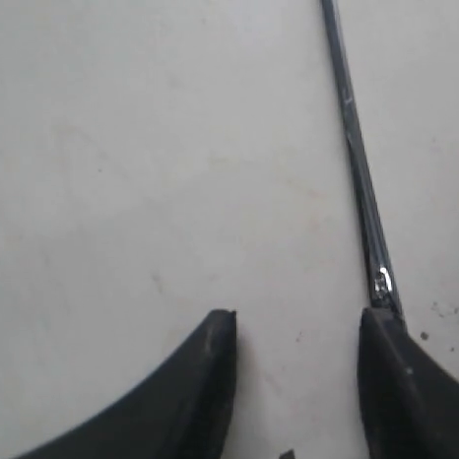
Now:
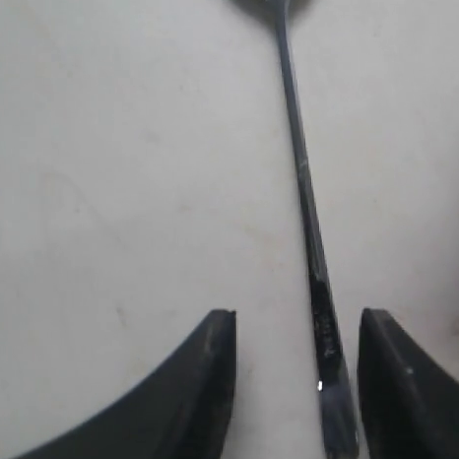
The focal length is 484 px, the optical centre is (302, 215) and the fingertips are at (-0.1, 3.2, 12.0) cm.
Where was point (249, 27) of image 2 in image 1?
out of view
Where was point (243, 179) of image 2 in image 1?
[281, 124]
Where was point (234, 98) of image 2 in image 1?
[267, 30]
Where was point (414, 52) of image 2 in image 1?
out of view
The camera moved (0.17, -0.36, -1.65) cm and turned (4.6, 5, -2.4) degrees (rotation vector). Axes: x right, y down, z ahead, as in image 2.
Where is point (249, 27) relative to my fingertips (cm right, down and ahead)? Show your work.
Match in image 1: out of view, so can't triangulate
Depth ≈ 14.5 cm
Right of the camera = (x - centre x) × depth / focal length = (249 - 302) × 14.5 / 484 = -1.6 cm
Down from the camera = (y - centre y) × depth / focal length = (27 - 215) × 14.5 / 484 = -5.6 cm
Offset = (right, down, depth) - fingertips = (-1.6, -5.6, 14.5) - (-0.1, 3.2, 12.0) = (-1.5, -8.8, 2.5) cm
Would closing now pinch that exact spot? no
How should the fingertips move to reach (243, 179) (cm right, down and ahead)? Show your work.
Match in image 1: (281, 124)
Lens distortion: small
With the camera's turn undone = (281, 124) rotated by (-4.6, -5, 2.4) degrees = (242, 162)
Disparity in y = 162 - 179 = -17 px
Pixels from centre = 162 - 215 = -53 px
Depth = (focal length × move down - pixels from centre × move ahead) / disparity = (484 × (-0.36) - (-53) × (-1.65)) / (-17) = (-174.24 - 87.45) / (-17) = -261.69 / (-17) = 15.4 cm
Right of the camera = (x - centre x) × depth / focal length = (243 - 302) × 15.4 / 484 = -1.9 cm
Down from the camera = (y - centre y) × depth / focal length = (179 - 215) × 15.4 / 484 = -1.1 cm
Offset = (right, down, depth) - fingertips = (-1.9, -1.1, 15.4) - (-0.1, 3.2, 12.0) = (-1.8, -4.3, 3.4) cm
Would closing now pinch that exact spot? no
